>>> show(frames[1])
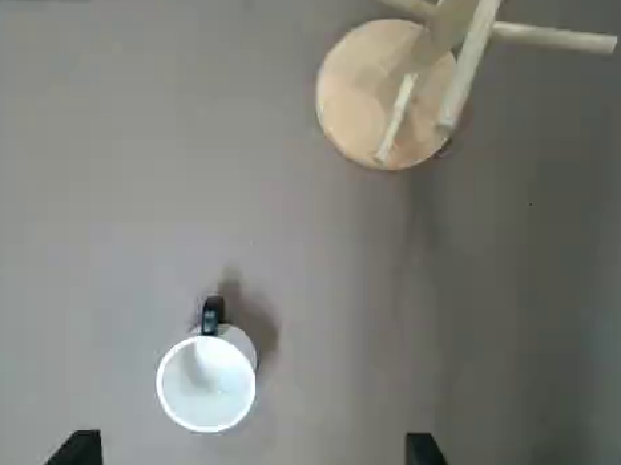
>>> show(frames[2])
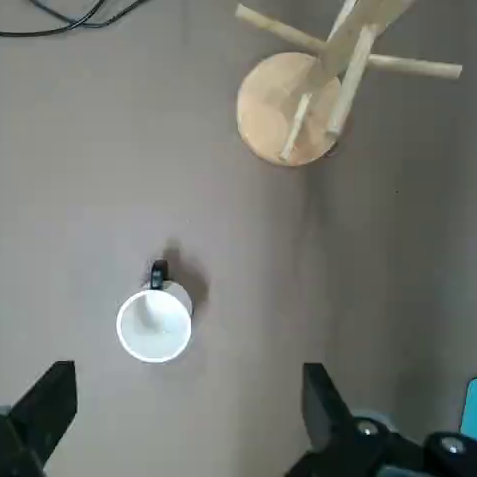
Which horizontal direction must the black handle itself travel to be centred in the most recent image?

right

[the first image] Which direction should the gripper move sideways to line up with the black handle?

left

